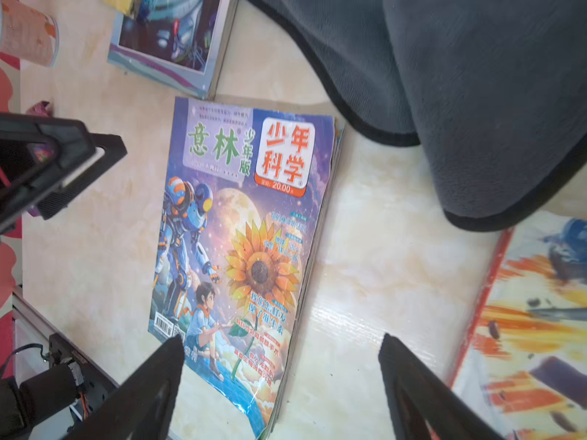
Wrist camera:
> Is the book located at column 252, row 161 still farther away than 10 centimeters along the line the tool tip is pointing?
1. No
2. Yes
2
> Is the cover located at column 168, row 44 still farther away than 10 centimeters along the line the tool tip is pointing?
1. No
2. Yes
2
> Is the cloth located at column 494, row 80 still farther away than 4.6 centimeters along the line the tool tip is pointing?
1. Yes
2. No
1
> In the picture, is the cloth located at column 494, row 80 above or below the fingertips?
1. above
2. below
1
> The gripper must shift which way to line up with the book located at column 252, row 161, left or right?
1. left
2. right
1
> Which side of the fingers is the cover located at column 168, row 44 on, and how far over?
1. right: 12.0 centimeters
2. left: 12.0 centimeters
2
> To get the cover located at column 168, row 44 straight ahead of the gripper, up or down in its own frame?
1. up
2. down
1
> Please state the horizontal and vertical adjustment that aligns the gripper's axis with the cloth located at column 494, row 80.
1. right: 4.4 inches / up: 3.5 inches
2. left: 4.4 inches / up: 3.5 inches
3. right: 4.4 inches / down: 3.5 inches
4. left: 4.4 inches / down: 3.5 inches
1
